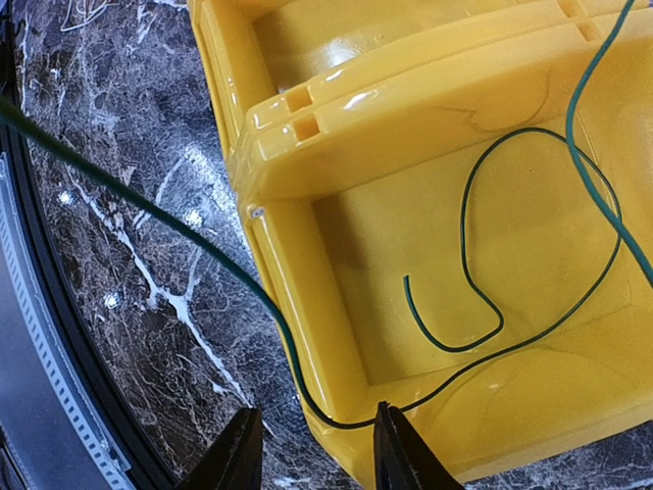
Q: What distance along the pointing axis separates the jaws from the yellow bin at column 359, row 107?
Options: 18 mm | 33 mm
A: 33 mm
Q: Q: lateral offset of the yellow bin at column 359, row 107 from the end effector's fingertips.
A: 11 mm to the right
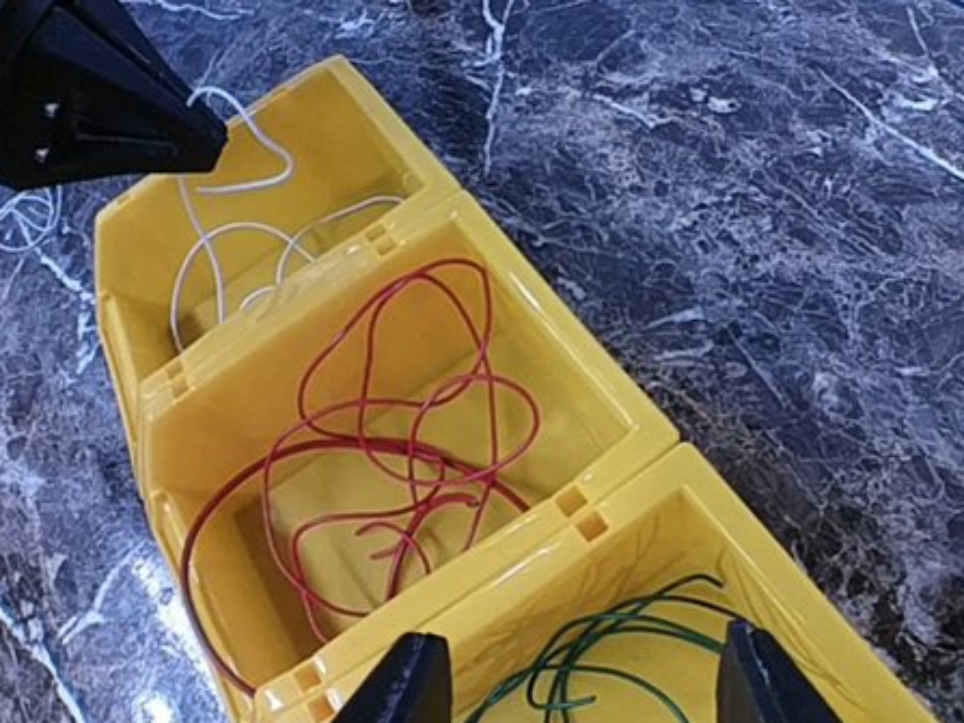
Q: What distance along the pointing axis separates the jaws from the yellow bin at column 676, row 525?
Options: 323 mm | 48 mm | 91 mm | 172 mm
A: 91 mm
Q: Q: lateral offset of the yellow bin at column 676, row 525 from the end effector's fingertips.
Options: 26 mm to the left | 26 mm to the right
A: 26 mm to the right
